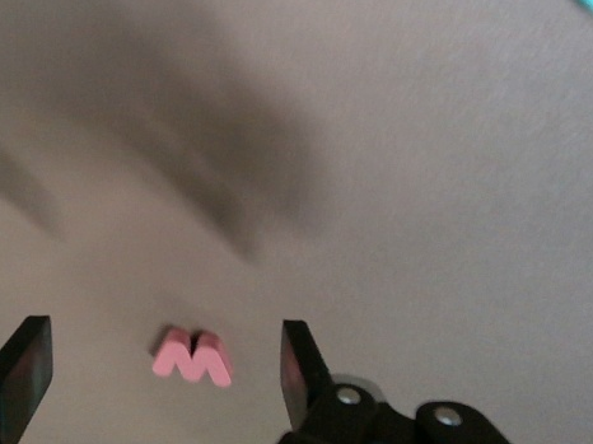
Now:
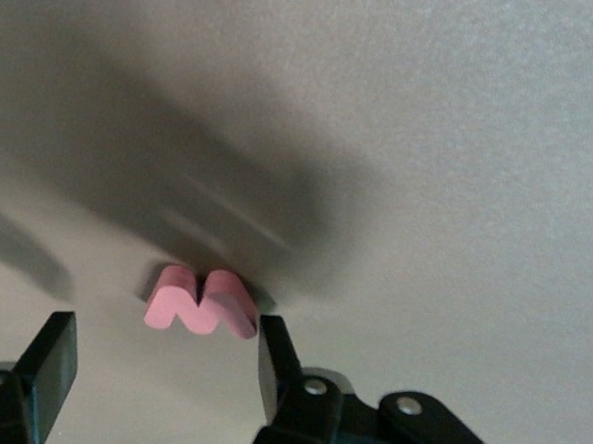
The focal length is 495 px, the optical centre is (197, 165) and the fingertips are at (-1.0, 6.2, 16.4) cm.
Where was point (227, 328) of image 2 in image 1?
[211, 377]
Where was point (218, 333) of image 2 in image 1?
[203, 382]
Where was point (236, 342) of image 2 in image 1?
[215, 390]
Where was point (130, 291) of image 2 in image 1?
[145, 349]
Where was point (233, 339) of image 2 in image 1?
[213, 386]
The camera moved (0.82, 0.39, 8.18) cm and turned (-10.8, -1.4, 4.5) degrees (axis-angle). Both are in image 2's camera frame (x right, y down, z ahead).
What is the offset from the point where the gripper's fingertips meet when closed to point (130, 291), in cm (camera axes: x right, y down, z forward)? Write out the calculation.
In image 1: (145, 349)
Lens distortion: small
Corrected for the turn = (145, 349) rotated by (10.8, 1.4, -4.5) degrees = (170, 251)
Parallax in x = 170 − 130 = 40 px
Pixels from centre = 170 − 197 = -27 px
Depth = (focal length × move right − pixels from centre × move ahead) ÷ parallax = (495 × 0.82 − (-27) × 8.18) ÷ 40 = (405.9 − (-220.86)) ÷ 40 = 626.76 ÷ 40 = 15.7 cm
Right of the camera = (x − centre x) × depth ÷ focal length = (130 − 197) × 15.7 ÷ 495 = -2.1 cm
Down from the camera = (y − centre y) × depth ÷ focal length = (291 − 165) × 15.7 ÷ 495 = 4.0 cm
Offset = (right, down, depth) − fingertips = (-2.1, 4.0, 15.7) − (-1.0, 6.2, 16.4) = (-1.1, -2.2, -0.7) cm
Between the fingers? no
